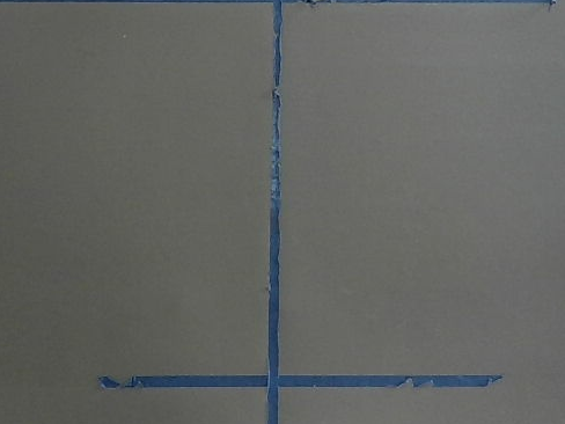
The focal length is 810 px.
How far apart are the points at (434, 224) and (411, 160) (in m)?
0.069
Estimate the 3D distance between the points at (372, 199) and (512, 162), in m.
0.150
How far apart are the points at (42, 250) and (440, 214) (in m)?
0.397
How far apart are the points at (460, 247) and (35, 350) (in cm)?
41.9
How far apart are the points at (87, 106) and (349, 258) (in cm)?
31.5
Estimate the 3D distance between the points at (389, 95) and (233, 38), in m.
0.181
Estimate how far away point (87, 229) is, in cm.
80.5
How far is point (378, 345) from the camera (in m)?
0.766
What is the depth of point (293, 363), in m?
0.761
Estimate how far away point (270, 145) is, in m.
0.835
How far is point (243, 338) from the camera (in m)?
0.766
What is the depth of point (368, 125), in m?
0.849
